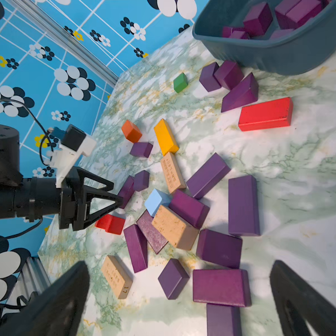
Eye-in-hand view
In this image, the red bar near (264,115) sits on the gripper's right.
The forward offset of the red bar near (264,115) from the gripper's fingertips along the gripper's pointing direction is 16.8 centimetres.
